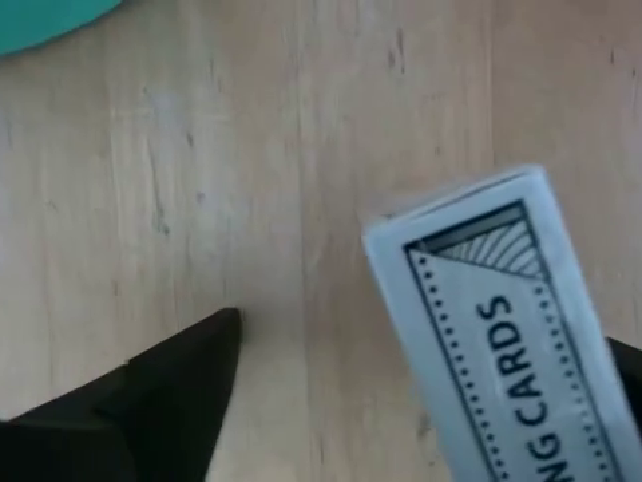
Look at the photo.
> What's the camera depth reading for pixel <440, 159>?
About 10.1 centimetres
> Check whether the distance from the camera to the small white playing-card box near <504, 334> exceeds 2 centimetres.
Yes
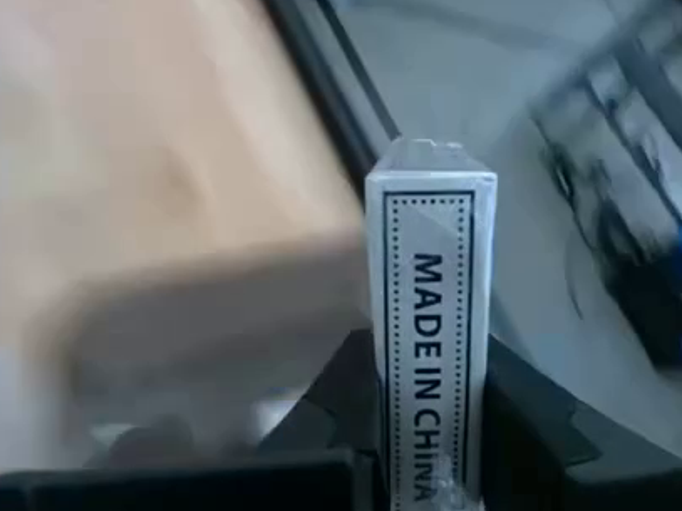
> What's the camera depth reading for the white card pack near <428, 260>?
About 7.4 centimetres
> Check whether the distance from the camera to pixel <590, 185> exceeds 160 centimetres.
Yes
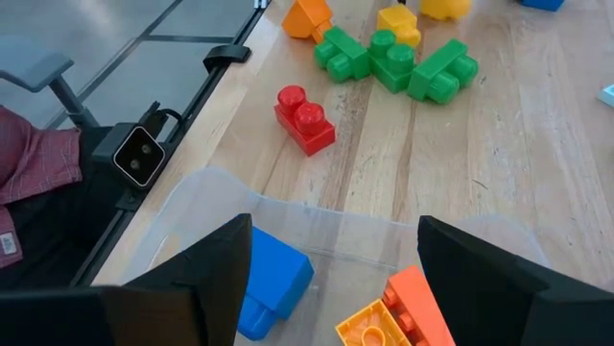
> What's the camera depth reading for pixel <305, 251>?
About 23.7 centimetres
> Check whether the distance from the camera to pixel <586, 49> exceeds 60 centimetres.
No
